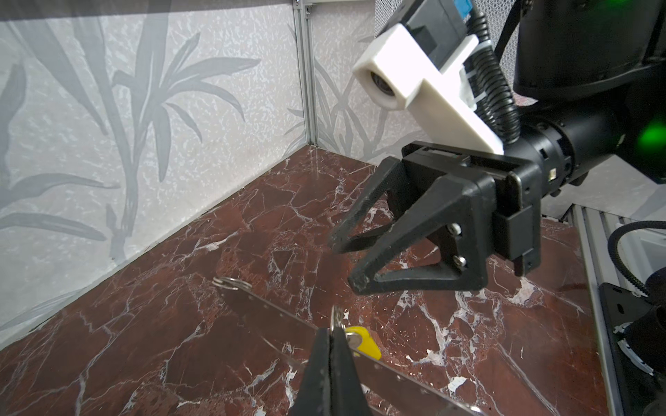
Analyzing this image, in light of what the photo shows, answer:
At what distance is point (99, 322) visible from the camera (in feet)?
1.191

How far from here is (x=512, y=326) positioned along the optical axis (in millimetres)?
341

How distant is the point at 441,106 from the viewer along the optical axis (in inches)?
4.90

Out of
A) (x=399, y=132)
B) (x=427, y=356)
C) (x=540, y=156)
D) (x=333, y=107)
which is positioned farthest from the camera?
(x=333, y=107)

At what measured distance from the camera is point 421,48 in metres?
0.110

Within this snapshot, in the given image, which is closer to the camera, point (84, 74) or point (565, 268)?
point (84, 74)

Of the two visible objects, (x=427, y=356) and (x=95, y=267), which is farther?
(x=95, y=267)

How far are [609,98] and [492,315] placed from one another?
307 millimetres

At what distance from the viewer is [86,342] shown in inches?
13.46

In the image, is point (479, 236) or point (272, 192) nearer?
point (479, 236)

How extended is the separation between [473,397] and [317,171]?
535mm

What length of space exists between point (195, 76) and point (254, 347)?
0.495m

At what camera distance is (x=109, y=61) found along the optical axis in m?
0.374

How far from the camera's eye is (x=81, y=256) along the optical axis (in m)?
0.415

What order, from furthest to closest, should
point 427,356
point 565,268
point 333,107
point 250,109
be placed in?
point 333,107 > point 250,109 > point 565,268 > point 427,356

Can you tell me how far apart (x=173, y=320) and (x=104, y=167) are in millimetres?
278

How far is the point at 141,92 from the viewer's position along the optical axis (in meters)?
0.419

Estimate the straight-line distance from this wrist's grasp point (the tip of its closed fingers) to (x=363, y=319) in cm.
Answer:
28.7

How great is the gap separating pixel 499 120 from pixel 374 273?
0.106 metres

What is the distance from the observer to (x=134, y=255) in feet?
1.570

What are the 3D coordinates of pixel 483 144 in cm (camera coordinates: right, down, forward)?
(8.5, -3.3, 13.1)

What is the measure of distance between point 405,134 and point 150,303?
67.5 cm

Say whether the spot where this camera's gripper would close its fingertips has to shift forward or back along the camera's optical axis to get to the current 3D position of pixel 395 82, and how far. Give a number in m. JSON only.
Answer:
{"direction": "forward", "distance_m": 0.018}

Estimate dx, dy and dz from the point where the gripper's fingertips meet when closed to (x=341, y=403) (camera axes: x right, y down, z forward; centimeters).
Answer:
(0.3, -0.4, -3.4)

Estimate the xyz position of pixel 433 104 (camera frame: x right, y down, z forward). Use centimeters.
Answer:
(5.5, -5.2, 12.7)

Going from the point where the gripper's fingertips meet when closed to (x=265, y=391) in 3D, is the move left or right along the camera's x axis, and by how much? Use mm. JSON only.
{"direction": "left", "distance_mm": 83}

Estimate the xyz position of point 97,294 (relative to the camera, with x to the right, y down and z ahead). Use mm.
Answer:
(-399, 140, 397)
